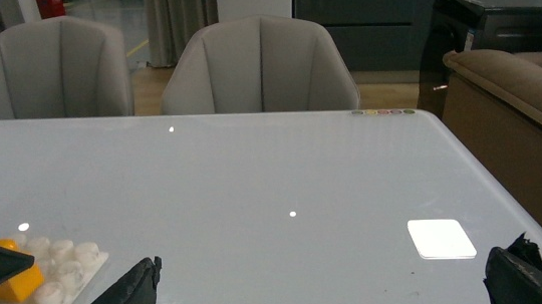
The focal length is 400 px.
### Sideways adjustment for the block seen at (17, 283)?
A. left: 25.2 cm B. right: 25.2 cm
A. left: 25.2 cm

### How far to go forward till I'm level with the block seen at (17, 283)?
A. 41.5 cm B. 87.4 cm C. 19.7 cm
C. 19.7 cm

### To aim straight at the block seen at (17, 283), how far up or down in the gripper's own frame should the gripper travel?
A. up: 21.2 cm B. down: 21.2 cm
B. down: 21.2 cm

